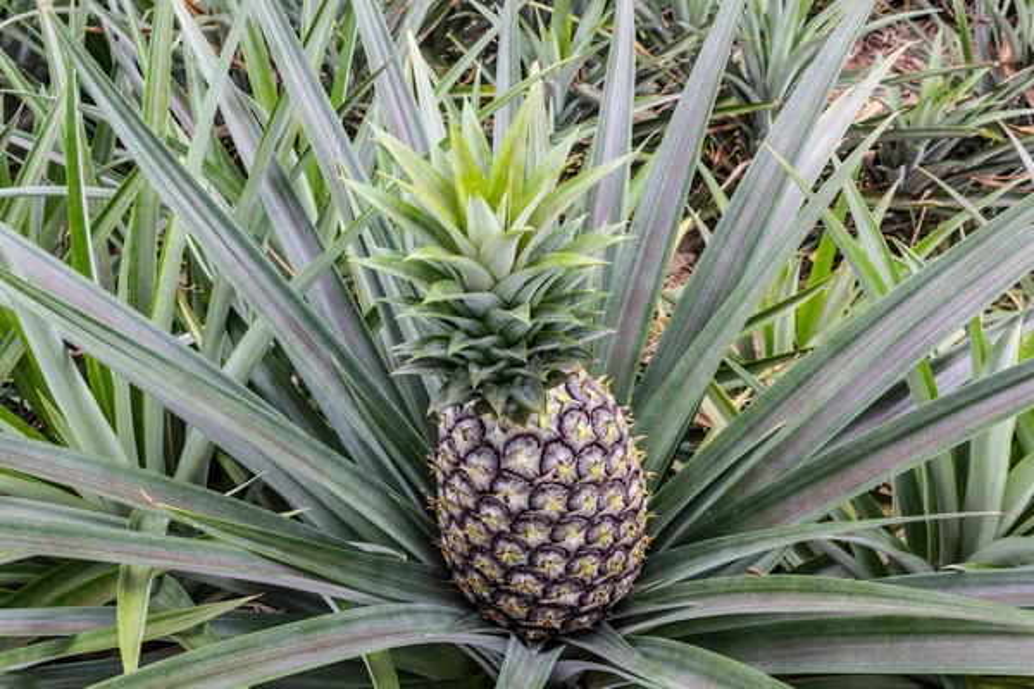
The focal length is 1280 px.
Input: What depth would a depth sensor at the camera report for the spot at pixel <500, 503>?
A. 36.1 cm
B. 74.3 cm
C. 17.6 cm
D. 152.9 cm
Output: B.
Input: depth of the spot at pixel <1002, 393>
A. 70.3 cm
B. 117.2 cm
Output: A.
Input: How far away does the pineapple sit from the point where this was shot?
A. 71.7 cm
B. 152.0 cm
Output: A.
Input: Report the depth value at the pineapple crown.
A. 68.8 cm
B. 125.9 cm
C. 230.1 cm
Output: A.
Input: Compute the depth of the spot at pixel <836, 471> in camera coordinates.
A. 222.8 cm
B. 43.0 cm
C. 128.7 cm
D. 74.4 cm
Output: D.
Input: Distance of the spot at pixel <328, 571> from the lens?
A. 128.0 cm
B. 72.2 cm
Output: B.
